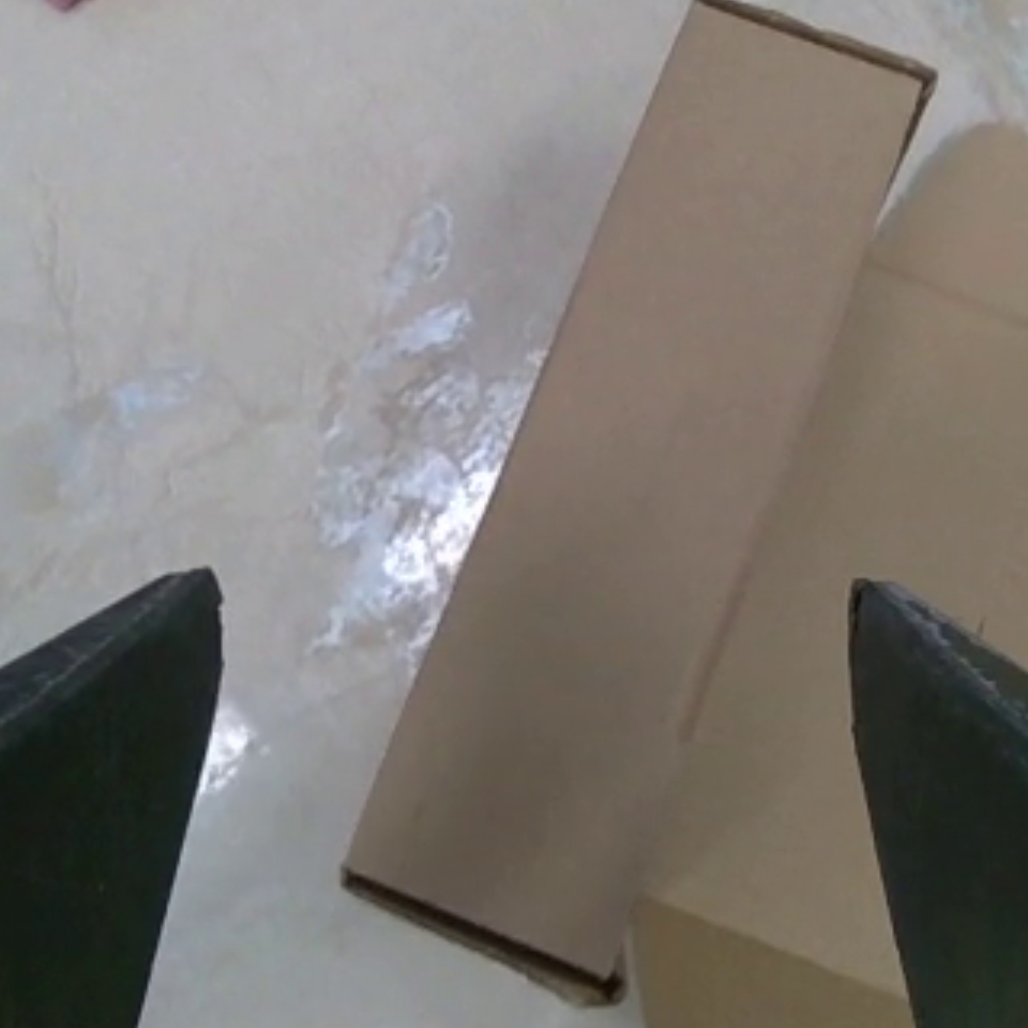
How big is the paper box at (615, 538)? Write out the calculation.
Physical span ≈ 18.0 cm
Edge pixels: (474, 943), (795, 24)
Span in pixels = √((795 − 474)² + (943 − 24)²) = 973 px
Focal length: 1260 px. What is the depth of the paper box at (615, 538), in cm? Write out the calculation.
Depth = focal length × physical span / span in pixels = 1260 × 18.0 / 973 = 23.3 cm
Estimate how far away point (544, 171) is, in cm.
33.3
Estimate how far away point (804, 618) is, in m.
0.31
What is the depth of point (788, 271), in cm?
23.4
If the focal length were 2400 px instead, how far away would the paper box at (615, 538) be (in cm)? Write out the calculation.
Depth = focal length × physical span / span in pixels = 2400 × 18.0 / 973 = 44.4 cm
